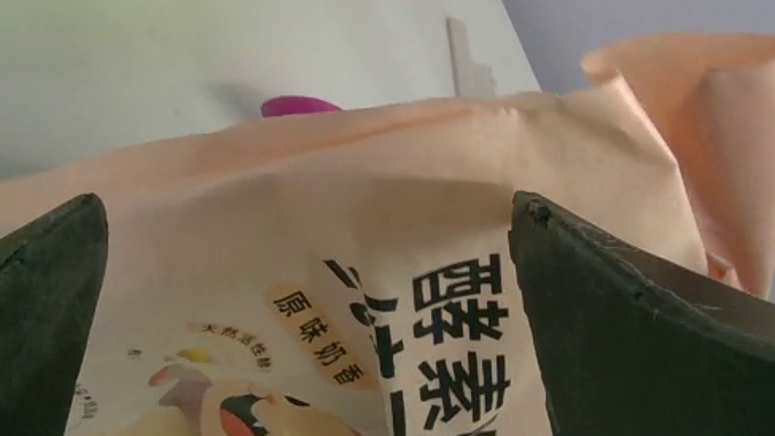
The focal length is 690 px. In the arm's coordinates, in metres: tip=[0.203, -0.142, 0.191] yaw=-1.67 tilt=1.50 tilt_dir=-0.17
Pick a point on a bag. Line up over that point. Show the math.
Bag: at (312, 350)
Going straight down, the gripper lands at: (306, 205)
Offset right in the picture ~ 0.032 m
Offset up in the picture ~ -0.018 m
Picture right, in the arm's axes = (cos(yaw), sin(yaw)) = (cos(-1.67), sin(-1.67)) = (-0.099, -0.995)
Picture up, in the arm's axes = (-sin(yaw), cos(yaw)) = (0.995, -0.099)
Move = offset right * picture right + offset up * picture up = 0.032 * (-0.099, -0.995) + (-0.018) * (0.995, -0.099) = (-0.021, -0.030) m
Target = tip + move = (0.203, -0.142) + (-0.021, -0.030) = (0.182, -0.172) m
Distance to move = sqrt((-0.021)**2 + (-0.030)**2) = 0.037 m
Lined up to begin with (within 0.02 m)? 0.037 >= 0.02, so no
